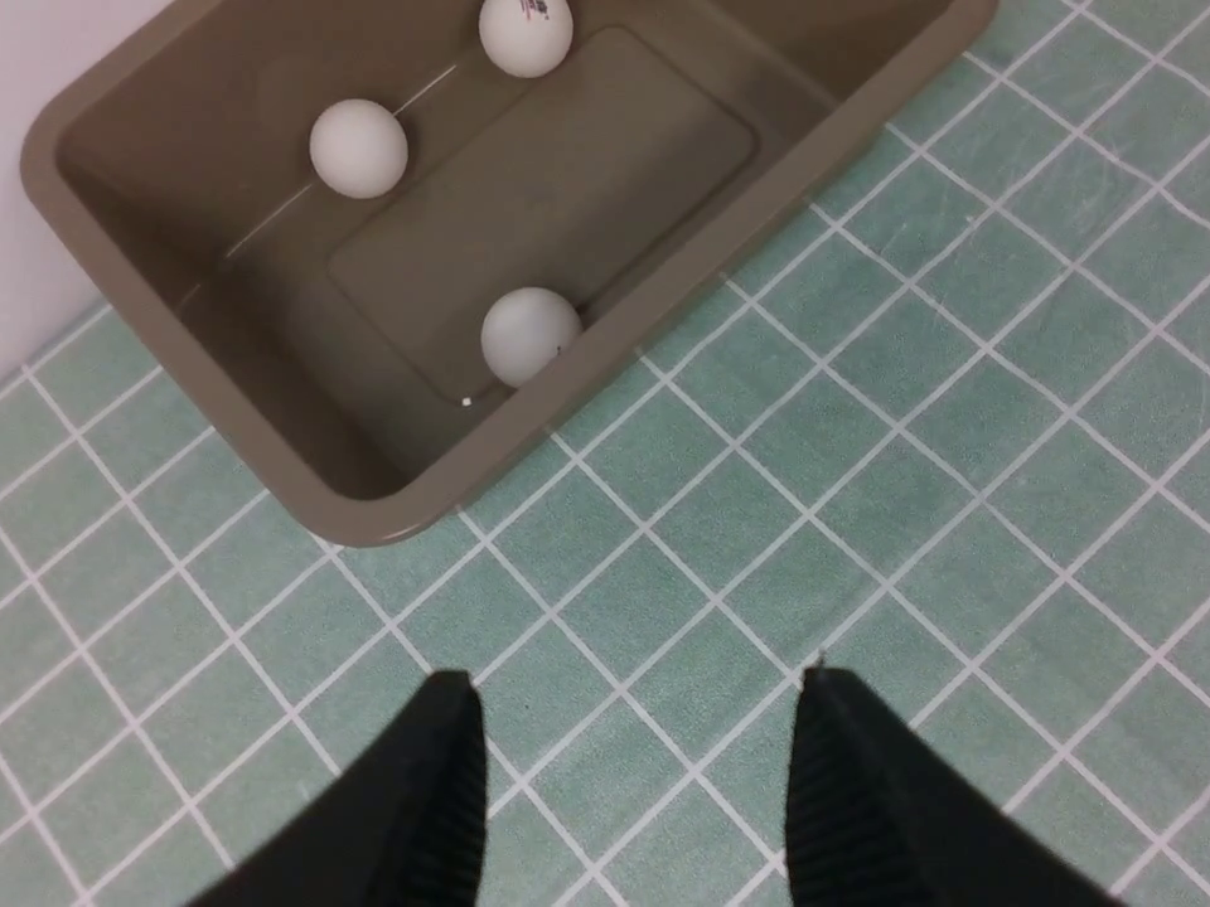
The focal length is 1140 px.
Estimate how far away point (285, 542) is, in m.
0.447
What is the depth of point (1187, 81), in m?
0.462
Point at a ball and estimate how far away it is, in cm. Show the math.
Location: (356, 140)
Edges: (359, 100), (359, 198)
Span in pixels = 198 − 100 = 98 px
Real span ≈ 3.9 cm
Depth = focal length × real span ÷ span in pixels = 1140 × 3.9 ÷ 98 = 45.4 cm
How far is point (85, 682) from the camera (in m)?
0.438
